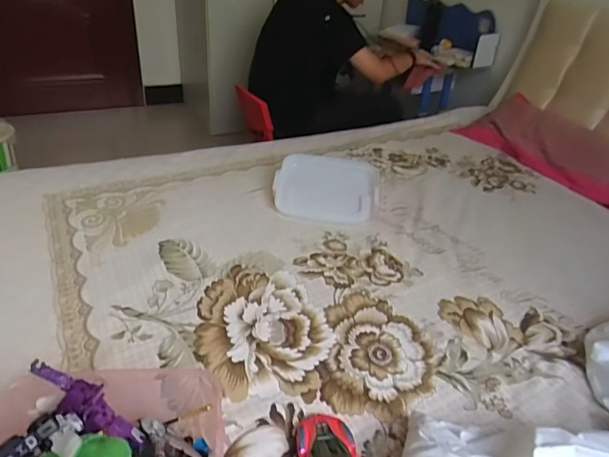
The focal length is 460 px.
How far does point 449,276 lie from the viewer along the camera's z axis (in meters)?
1.004

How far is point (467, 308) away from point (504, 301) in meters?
0.090

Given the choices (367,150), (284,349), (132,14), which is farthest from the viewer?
(132,14)

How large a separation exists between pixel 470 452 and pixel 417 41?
1.914 m

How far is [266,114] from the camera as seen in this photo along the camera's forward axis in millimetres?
1811

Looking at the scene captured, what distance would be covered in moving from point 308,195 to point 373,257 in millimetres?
260

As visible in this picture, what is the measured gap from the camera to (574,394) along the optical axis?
778 millimetres

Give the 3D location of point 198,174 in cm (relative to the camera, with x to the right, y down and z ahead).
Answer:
(-29.1, -14.8, 125.4)

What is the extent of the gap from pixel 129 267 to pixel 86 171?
416 millimetres

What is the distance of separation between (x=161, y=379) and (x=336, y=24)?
1.429 meters

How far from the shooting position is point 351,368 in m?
0.781

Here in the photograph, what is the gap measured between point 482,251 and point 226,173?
691 millimetres

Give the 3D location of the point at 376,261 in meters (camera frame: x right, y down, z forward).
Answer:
(0.160, 0.073, 1.022)

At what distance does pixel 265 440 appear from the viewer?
0.656 meters

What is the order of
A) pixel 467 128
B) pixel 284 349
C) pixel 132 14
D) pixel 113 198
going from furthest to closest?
pixel 132 14 > pixel 467 128 > pixel 113 198 > pixel 284 349

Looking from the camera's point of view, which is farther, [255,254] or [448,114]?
[448,114]

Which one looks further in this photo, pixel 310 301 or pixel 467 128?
pixel 467 128

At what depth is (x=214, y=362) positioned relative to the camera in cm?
75.8

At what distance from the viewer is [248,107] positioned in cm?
184.3

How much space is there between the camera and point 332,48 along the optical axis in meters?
1.725

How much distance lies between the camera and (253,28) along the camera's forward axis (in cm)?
217.5

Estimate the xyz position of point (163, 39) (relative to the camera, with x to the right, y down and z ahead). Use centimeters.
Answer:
(-75.0, -101.1, 245.0)

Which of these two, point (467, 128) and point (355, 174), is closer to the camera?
point (355, 174)
